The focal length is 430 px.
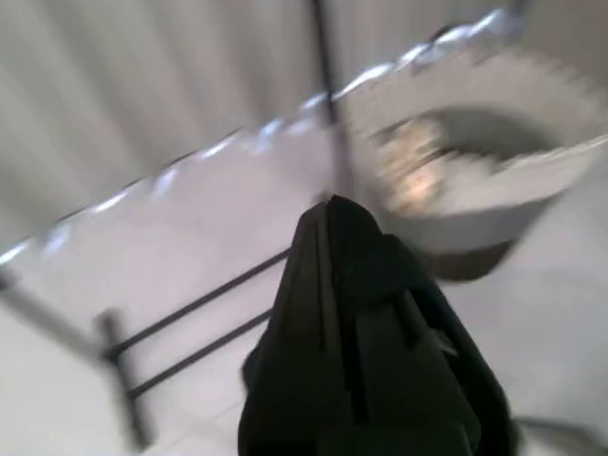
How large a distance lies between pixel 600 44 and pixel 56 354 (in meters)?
1.93

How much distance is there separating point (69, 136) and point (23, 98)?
6.99 inches

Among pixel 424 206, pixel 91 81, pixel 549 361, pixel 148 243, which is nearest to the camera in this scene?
pixel 424 206

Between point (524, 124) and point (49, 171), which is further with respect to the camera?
point (49, 171)

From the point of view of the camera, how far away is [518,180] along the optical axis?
811 millimetres

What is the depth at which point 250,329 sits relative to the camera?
3.753 feet

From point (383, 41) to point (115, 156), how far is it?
1005 millimetres

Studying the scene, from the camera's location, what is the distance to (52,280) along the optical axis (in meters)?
1.33

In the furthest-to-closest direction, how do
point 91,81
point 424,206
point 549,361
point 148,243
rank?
1. point 148,243
2. point 91,81
3. point 549,361
4. point 424,206

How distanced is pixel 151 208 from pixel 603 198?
1396 millimetres

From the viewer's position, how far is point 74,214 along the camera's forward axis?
4.754 feet

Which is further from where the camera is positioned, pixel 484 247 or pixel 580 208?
pixel 580 208

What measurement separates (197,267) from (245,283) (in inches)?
6.62

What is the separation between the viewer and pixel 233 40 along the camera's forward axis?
1284mm

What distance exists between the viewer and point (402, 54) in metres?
1.61

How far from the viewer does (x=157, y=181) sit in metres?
1.51

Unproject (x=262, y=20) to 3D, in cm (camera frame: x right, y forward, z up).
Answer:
(-12.5, 128.5, 62.2)

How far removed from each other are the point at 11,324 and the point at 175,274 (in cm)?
50.3

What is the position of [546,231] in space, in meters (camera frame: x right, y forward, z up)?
(0.669, 1.197, -0.011)

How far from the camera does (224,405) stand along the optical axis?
3.408 ft

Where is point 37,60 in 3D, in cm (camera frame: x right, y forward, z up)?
(-65.6, 103.7, 41.4)

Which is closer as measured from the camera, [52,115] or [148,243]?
[52,115]

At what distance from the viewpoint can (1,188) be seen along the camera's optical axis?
3.981 feet
